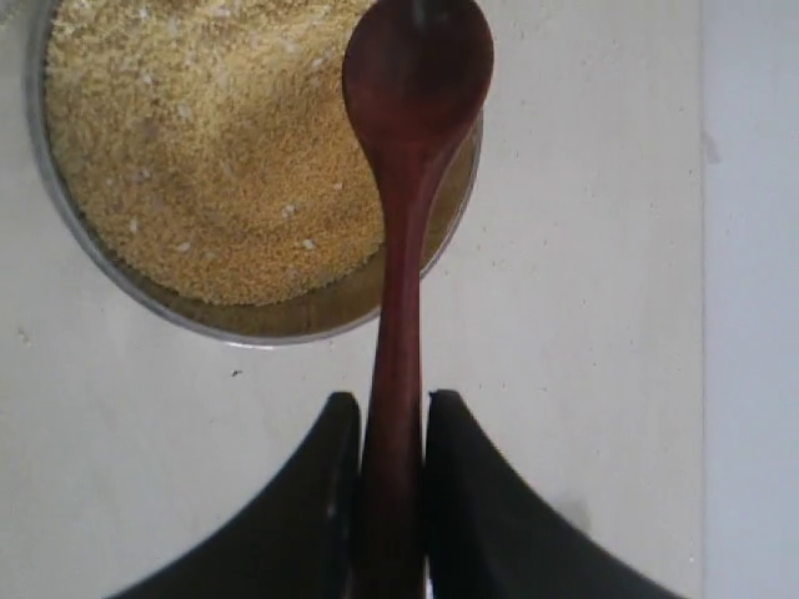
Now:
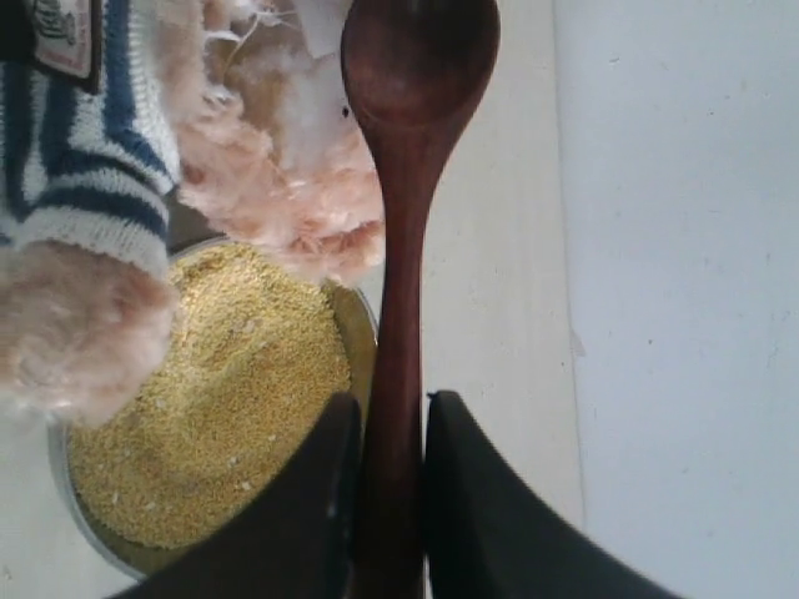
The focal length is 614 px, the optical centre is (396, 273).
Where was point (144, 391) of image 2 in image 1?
[160, 91]
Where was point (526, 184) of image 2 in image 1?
out of view
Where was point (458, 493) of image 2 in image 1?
on the gripper
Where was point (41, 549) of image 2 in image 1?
[66, 312]
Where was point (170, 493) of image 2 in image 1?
[211, 239]
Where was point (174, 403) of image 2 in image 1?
[202, 113]
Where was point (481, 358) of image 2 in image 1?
[593, 153]
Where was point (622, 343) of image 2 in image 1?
[773, 139]
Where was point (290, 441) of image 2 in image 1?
[360, 193]
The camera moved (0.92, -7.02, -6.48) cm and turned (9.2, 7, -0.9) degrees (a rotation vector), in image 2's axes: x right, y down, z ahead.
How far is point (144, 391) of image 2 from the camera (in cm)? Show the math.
In image 1: (160, 91)
Lens distortion: small
Corrected for the turn = (160, 91) rotated by (-9.2, -7, 0.9) degrees = (82, 183)
Parallax in y = 183 - 391 = -208 px
Pixels from centre = 183 - 273 = -90 px
Depth = (focal length × move down - pixels from centre × move ahead) / parallax = (614 × (-7.02) - (-90) × (-6.48)) / (-208) = (-4310.28 - 583.2) / (-208) = -4893.48 / (-208) = 23.5 cm
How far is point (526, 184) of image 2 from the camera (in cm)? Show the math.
In image 1: out of view, so can't triangulate
Depth ≈ 46.2 cm
